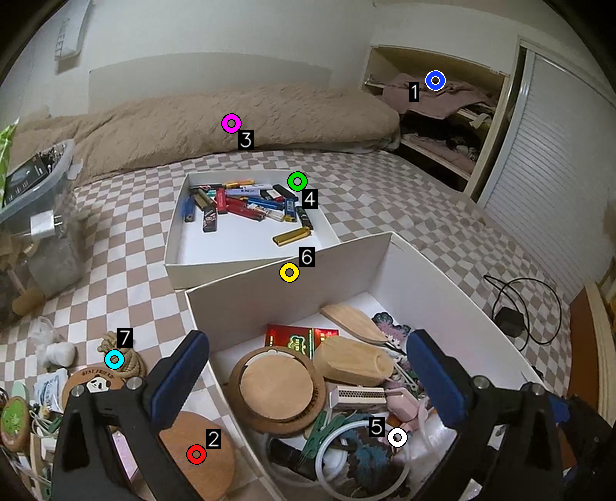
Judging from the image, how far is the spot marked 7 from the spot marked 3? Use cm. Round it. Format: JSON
{"value_cm": 71}

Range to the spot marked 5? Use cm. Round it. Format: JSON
{"value_cm": 16}

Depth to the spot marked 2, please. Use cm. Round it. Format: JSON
{"value_cm": 14}

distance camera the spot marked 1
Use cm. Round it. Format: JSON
{"value_cm": 80}

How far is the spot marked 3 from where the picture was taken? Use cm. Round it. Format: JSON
{"value_cm": 63}

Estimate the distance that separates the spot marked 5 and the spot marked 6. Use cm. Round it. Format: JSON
{"value_cm": 19}

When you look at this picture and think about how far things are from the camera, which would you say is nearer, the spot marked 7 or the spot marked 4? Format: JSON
{"value": "spot marked 7"}

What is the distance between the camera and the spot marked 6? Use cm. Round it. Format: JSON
{"value_cm": 24}

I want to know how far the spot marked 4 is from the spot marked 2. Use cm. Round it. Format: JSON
{"value_cm": 55}

